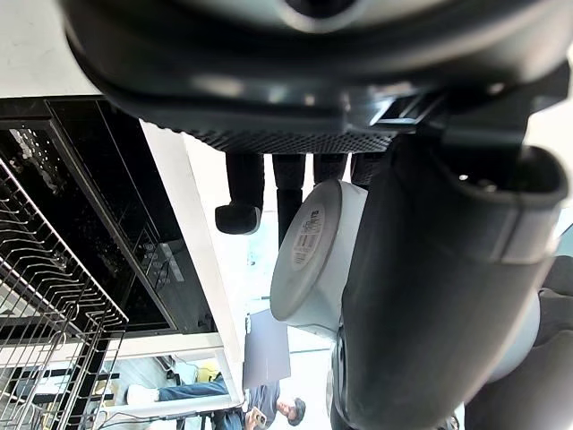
Give me the range from the camera to the spot at 330,306.
1) 90 millimeters
2) 174 millimeters
1
What is the direct line distance between the cup near 313,260 and the spot at 57,86?
1) 372 millimeters
2) 208 millimeters
1
How long would a straight line from the spot at 429,400 to the spot at 21,216 be?
1) 1128 millimeters
2) 590 millimeters
2
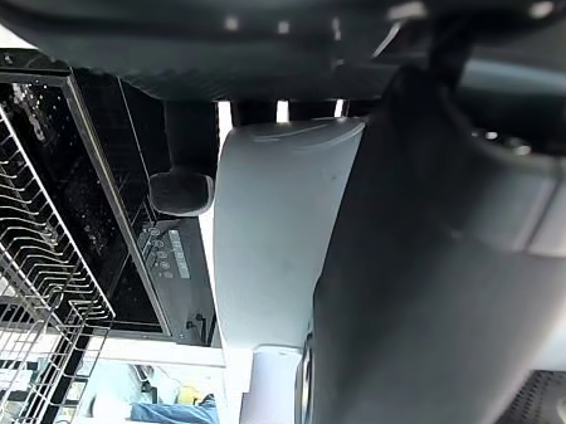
Give me the range from the camera to the spot at 362,383.
1) 36 millimeters
2) 19 millimeters
3) 10 millimeters
4) 67 millimeters
4
What is the direct line distance between the spot at 555,139 and the cup near 276,227?
1) 57 millimeters
2) 102 millimeters
3) 183 millimeters
4) 330 millimeters
1
How long would a straight line from the spot at 501,422 to the spot at 362,383 be?
1) 90 millimeters
2) 63 millimeters
1
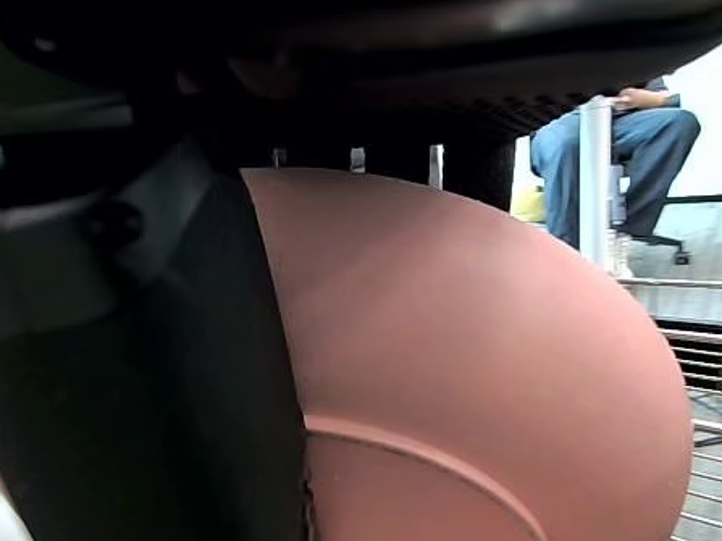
Give me the range from the camera to the spot at 614,420.
1) 83 millimeters
2) 51 millimeters
3) 135 millimeters
4) 31 millimeters
1
What is the direct line distance between the spot at 92,238 and the pink bowl near 477,420?
1) 39 millimeters
2) 58 millimeters
2
How long would a straight line from the spot at 412,410 to the spot at 100,415 be?
1) 42 millimeters
2) 21 millimeters
1
